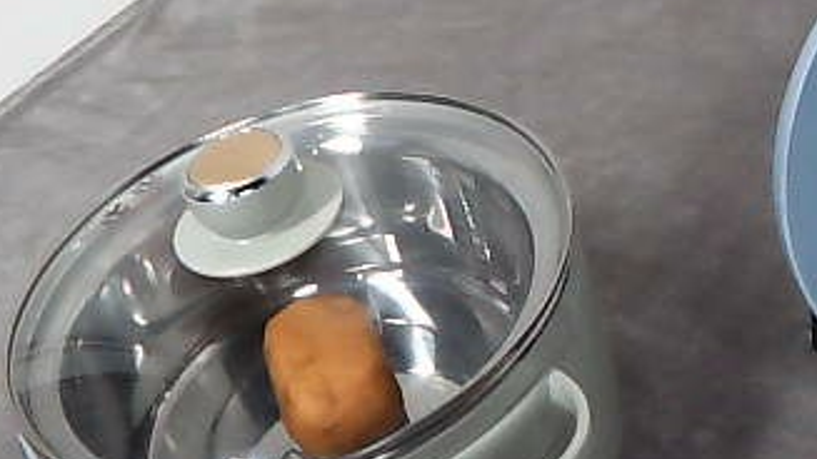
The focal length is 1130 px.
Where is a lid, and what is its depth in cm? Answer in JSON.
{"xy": [138, 377], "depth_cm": 51.8}
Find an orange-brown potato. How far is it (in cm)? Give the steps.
Position in the image: (338, 395)
Edges: (275, 394), (383, 354)
Apparent span = √((383 − 275)² + (394 − 354)²) = 115 px
Physical span ≈ 4.9 cm
Depth = focal length × physical span / apparent span = 1130 × 4.9 / 115 = 48.1 cm
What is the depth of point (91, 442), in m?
0.47
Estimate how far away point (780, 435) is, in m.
0.49
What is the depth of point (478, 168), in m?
0.49
